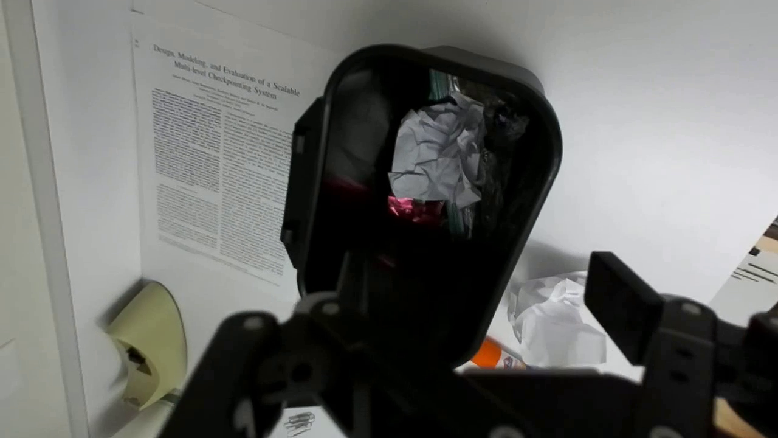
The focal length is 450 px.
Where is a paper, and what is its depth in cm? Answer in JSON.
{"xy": [433, 175], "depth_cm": 38.5}
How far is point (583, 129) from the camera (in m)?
0.36
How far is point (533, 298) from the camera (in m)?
0.42
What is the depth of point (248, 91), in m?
0.45
